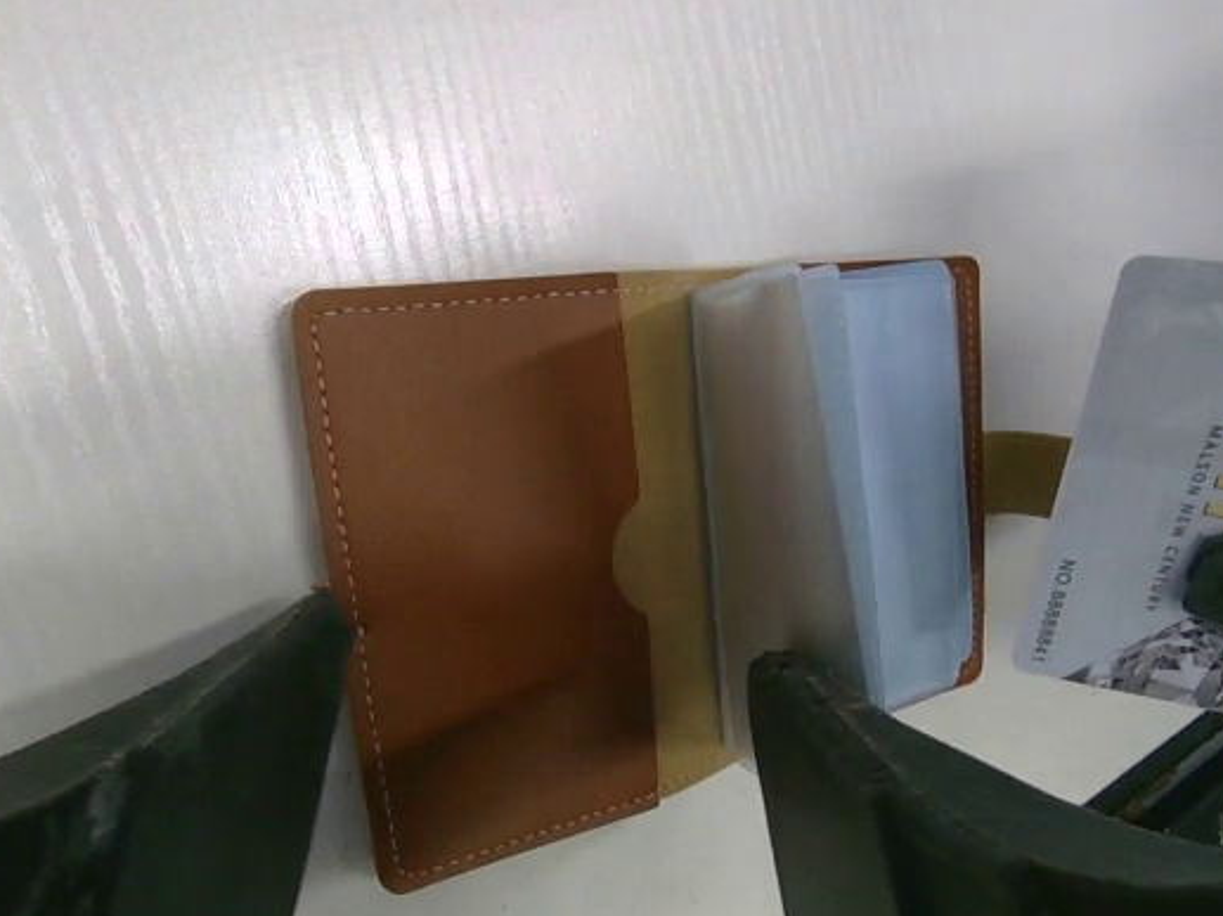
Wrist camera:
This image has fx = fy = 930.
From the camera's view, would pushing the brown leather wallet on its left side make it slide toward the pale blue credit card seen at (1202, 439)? yes
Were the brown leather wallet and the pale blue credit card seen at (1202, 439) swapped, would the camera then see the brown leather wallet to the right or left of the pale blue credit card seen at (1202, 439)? right
